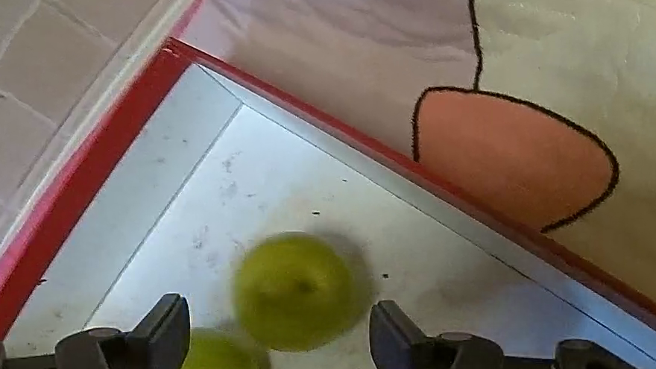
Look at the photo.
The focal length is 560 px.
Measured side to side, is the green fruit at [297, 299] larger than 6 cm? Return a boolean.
False
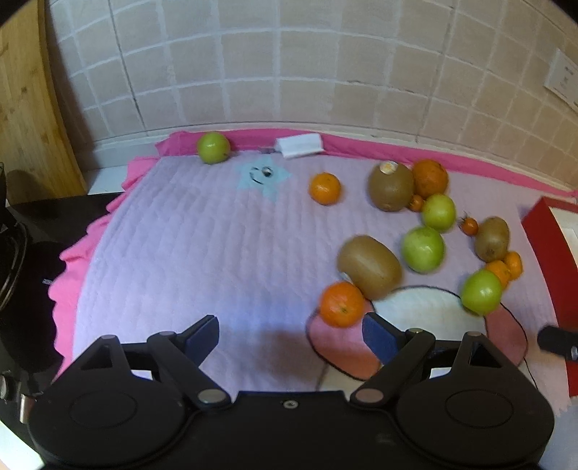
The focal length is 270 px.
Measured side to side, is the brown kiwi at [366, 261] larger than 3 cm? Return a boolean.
True
